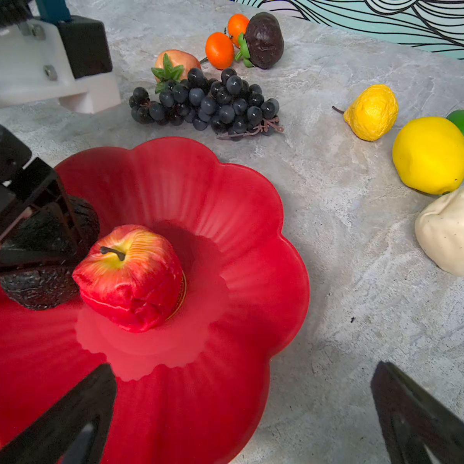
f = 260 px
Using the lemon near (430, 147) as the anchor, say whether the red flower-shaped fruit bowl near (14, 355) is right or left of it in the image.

left

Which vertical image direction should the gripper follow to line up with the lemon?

up

